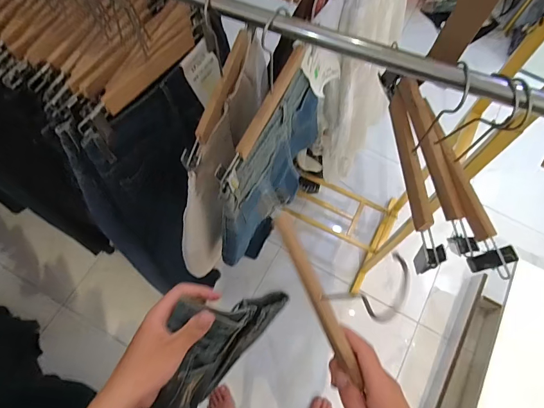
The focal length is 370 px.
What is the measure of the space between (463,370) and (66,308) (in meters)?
1.458

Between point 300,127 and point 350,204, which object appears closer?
point 300,127

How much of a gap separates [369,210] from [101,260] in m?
1.049

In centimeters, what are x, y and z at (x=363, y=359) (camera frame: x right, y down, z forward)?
(9.4, 15.9, 37.3)

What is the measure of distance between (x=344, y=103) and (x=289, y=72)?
0.305 m

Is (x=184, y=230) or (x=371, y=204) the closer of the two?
(x=184, y=230)

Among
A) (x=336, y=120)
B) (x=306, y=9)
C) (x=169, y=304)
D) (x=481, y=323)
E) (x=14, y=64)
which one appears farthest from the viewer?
(x=481, y=323)

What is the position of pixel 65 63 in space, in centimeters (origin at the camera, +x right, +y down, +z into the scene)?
(-32.1, -22.0, 57.0)

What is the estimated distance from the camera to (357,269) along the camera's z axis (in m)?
1.427

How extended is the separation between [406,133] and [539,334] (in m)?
0.929

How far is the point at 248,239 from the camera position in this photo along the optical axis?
0.804m

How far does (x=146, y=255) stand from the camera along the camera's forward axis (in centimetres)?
84.4

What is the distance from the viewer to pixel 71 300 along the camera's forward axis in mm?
1334

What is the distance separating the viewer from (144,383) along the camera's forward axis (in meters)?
0.372

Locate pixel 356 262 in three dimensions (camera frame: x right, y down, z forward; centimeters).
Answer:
(33.3, 22.7, 143.2)

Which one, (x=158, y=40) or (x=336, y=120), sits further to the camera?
(x=336, y=120)

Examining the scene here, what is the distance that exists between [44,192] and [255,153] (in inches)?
31.14

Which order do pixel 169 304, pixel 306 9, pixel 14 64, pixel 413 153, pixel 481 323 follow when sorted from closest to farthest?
pixel 169 304 < pixel 413 153 < pixel 14 64 < pixel 306 9 < pixel 481 323

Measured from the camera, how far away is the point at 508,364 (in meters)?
1.056

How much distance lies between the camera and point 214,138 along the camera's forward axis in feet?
1.856

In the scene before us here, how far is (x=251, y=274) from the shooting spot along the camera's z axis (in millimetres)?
1453

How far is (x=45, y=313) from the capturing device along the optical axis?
1319mm

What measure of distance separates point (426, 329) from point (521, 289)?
0.377 m
